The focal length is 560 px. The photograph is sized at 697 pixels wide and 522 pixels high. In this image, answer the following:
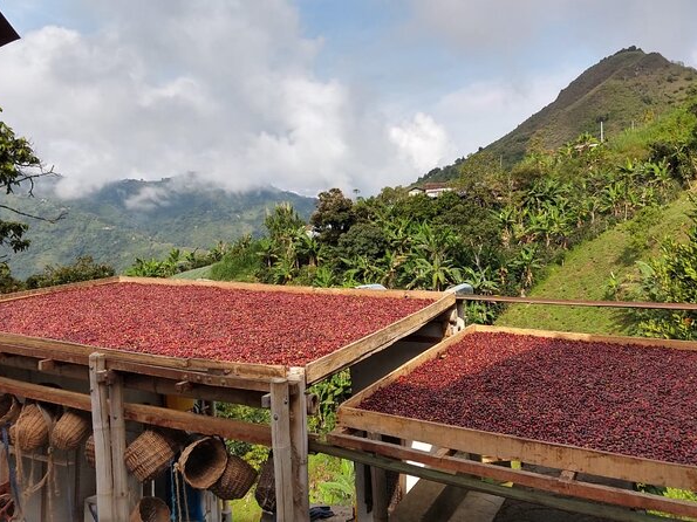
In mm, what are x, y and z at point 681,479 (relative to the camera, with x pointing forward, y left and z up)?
(2268, -1376, -903)

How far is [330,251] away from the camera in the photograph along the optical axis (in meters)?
25.6

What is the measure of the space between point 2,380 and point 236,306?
194 cm

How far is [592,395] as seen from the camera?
3.25m

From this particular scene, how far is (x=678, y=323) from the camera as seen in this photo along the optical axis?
30.8 ft

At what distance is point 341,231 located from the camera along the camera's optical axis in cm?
2719

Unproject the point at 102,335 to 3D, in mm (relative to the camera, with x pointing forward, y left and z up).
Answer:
(4113, 1803, -546)

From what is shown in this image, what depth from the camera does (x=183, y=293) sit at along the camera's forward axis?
6169 mm

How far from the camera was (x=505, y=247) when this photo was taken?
2433cm

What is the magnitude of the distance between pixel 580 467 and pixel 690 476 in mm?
426

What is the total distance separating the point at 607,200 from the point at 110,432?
2525cm

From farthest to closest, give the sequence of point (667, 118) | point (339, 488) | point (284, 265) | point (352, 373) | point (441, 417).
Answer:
1. point (667, 118)
2. point (284, 265)
3. point (339, 488)
4. point (352, 373)
5. point (441, 417)

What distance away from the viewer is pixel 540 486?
2.44m

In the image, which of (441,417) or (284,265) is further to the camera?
(284,265)

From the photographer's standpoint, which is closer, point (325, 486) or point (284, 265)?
point (325, 486)

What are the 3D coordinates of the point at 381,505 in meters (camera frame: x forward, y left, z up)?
(3.65, -0.22, -1.61)

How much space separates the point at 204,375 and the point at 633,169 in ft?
87.7

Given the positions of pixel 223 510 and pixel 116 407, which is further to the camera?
pixel 223 510

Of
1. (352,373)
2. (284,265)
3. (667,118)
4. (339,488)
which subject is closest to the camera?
(352,373)

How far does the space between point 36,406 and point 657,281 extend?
559 inches

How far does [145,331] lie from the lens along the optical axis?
13.8 feet

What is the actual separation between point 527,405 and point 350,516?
550cm

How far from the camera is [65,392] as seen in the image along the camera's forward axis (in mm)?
4030
